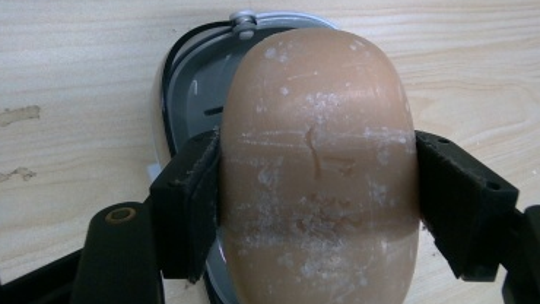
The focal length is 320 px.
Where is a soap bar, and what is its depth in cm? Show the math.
Pixel: (320, 218)
Edges: (221, 168), (416, 168)
Apparent size = 416 - 221 = 195 px
Physical size ≈ 5.4 cm
Depth = focal length * physical size / apparent size = 320 * 5.4 / 195 = 8.9 cm
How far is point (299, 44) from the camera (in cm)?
9.1
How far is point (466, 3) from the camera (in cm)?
22.1
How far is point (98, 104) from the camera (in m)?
0.15
